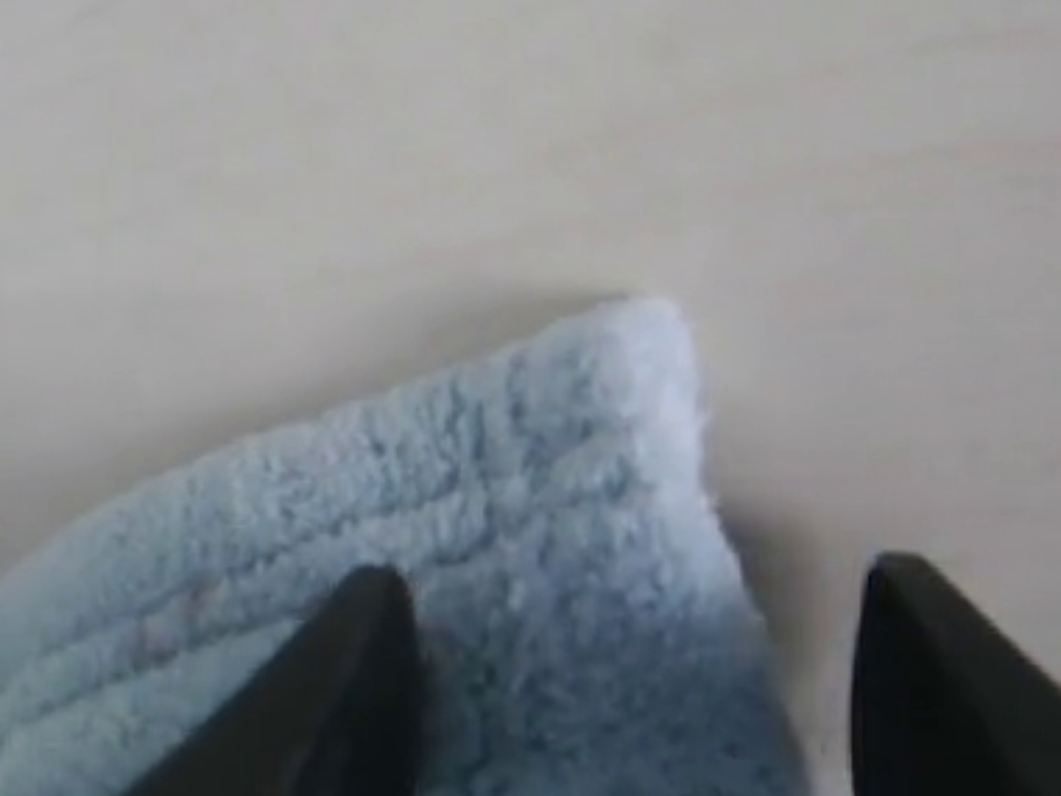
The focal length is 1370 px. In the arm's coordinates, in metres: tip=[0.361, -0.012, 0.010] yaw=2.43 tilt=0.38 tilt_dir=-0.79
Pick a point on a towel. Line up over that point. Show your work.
Towel: at (562, 523)
Spot straight below the gripper: (641, 651)
Offset right in the picture ≈ -0.008 m
Offset up in the picture ≈ 0.010 m
Picture right, in the arm's axes = (cos(yaw), sin(yaw)) = (cos(2.43), sin(2.43)) = (-0.757, 0.653)
Picture up, in the arm's axes = (-sin(yaw), cos(yaw)) = (-0.653, -0.757)
Move = offset right × picture right + offset up × picture up = -0.008 × (-0.757, 0.653) + 0.010 × (-0.653, -0.757) = (0.000, -0.013) m
Target = tip + move = (0.361, -0.012) + (0.000, -0.013) = (0.361, -0.025) m
Length of the move = √(0.000² + (-0.013)²) = 0.013 m
Already lined up (within 0.02 m)? 0.013 < 0.02, so yes
